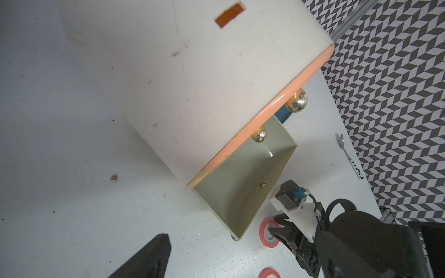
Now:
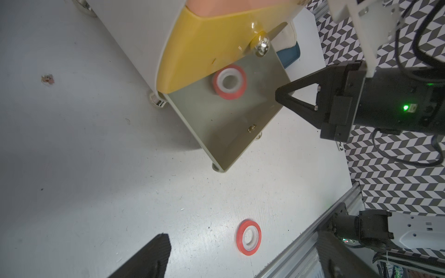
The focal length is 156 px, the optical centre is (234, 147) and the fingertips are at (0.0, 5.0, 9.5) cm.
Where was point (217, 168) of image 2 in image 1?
[233, 237]
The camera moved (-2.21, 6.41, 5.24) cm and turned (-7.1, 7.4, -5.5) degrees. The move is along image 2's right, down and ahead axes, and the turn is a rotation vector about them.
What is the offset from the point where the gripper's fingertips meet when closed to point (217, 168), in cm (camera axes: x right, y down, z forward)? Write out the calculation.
Match in image 1: (233, 237)
Lens distortion: small, but non-square pixels can throw off triangulation
Estimated depth ≈ 17.6 cm
Right of the camera ≈ -1.9 cm
Down from the camera ≈ 2.2 cm
From the fingertips = (right, down, depth) - fingertips = (-1.9, 2.2, 17.6) - (0.0, 5.0, 9.5) = (-1.9, -2.8, 8.1) cm
Is that point where the fingertips would close? no
